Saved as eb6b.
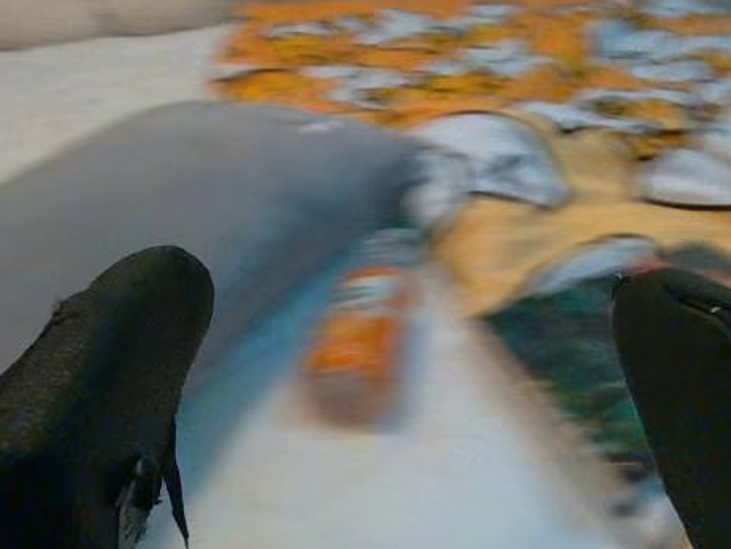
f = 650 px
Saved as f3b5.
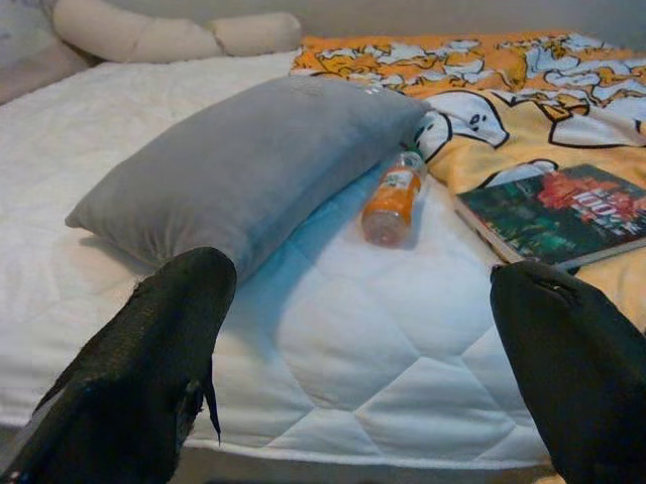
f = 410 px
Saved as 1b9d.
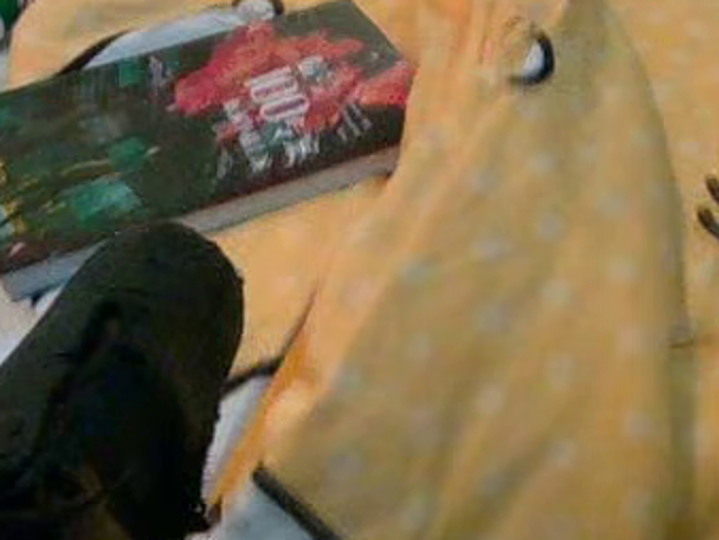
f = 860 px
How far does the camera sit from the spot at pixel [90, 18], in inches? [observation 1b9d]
19.2 inches

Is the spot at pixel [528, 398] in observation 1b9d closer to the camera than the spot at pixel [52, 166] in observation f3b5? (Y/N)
Y

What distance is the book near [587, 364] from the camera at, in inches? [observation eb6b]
15.3 inches

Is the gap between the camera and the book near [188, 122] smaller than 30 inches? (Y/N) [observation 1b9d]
Y

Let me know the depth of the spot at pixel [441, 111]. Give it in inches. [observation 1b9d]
13.4 inches

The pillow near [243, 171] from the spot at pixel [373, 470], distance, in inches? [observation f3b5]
12.4 inches

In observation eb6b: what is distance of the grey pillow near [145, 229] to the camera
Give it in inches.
14.1 inches

